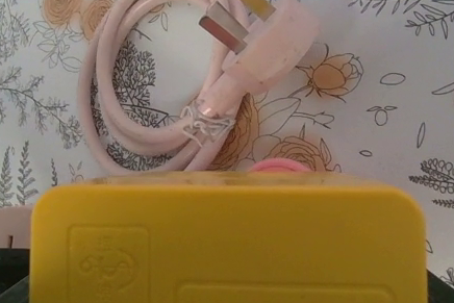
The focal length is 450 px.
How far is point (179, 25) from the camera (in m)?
0.21
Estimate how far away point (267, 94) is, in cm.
18.3
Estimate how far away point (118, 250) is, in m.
0.07
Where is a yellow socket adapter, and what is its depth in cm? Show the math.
Position in the image: (205, 270)
Edge pixels: (31, 270), (425, 270)
Apparent span = 425 - 31 = 394 px
Real span ~ 6.1 cm
Depth = focal length * real span / apparent span = 450 * 6.1 / 394 = 7.0 cm
